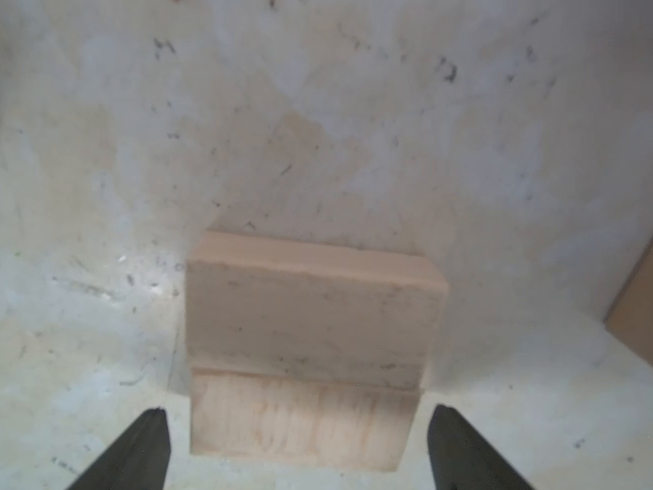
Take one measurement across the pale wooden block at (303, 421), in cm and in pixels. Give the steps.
Real span ≈ 5.6 cm
Edge pixels: (191, 411), (408, 432)
Span in pixels = √((408 - 191)² + (432 - 411)²) = 218 px
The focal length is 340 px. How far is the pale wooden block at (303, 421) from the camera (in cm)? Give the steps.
Depth = focal length · real span / span in pixels = 340 · 5.6 / 218 = 8.7 cm
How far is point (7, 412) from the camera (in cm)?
10.4
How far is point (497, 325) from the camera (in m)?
0.093
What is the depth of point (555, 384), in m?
0.101
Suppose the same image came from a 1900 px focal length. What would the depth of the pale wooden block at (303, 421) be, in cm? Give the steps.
Depth = focal length · real span / span in pixels = 1900 · 5.6 / 218 = 48.8 cm
